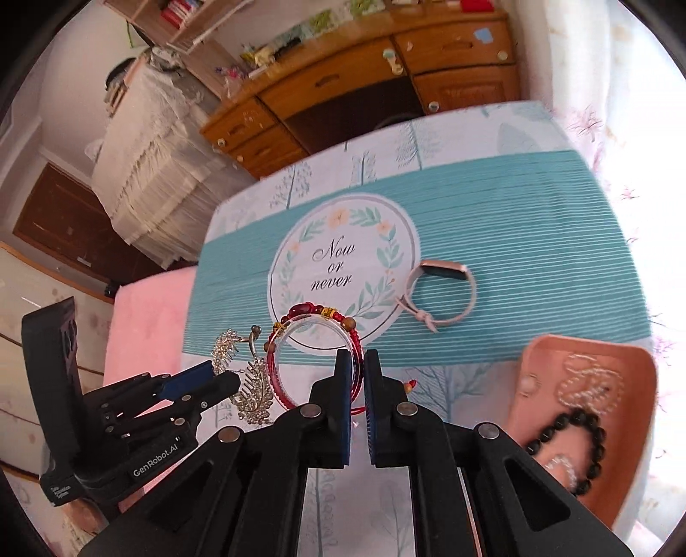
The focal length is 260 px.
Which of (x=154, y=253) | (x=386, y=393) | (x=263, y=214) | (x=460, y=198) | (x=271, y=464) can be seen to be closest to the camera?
(x=271, y=464)

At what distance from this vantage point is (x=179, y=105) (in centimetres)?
75.0

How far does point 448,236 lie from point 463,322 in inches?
3.43

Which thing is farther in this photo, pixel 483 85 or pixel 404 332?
pixel 483 85

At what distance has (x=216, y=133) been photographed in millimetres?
821

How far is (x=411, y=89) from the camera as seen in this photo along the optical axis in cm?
62.2

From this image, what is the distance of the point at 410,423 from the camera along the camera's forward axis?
7.1 centimetres

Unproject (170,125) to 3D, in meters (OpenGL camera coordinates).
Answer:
(-0.845, 0.781, -0.796)

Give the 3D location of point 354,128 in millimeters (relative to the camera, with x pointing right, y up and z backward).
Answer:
(1, 602, -814)

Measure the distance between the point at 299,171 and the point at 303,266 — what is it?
0.636ft

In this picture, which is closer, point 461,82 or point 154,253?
point 461,82

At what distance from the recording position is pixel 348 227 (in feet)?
1.003

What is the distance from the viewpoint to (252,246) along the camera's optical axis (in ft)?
1.268

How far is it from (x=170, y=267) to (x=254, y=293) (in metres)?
2.144

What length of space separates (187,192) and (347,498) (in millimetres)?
1383

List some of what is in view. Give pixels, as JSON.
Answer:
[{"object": "pink tray", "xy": [635, 386]}, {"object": "pink smart band", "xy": [446, 291]}, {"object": "black bead bracelet", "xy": [583, 437]}]

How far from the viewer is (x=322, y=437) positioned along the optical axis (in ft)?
0.233

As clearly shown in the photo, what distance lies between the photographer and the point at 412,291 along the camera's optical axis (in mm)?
241
